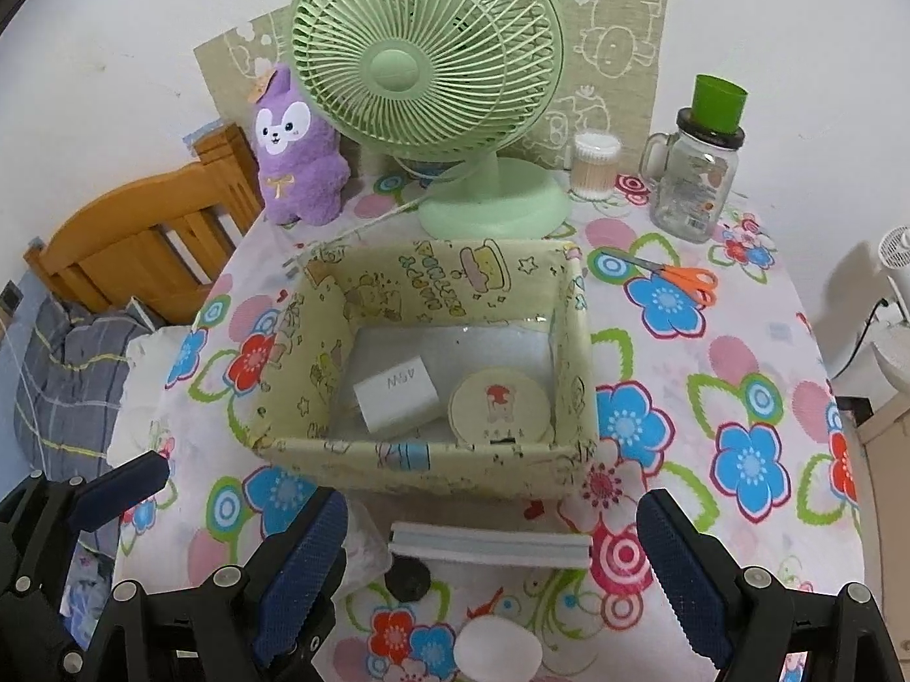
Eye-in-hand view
- Which side of the photo, bottom or top, should a crop start from so that the white charger block at pixel (397, 398) disappears before the green fan?
- bottom
- Once the picture is rotated 180 degrees, which would have the larger top-origin y pixel value, the green fan or the white charger block at pixel (397, 398)?
- the green fan
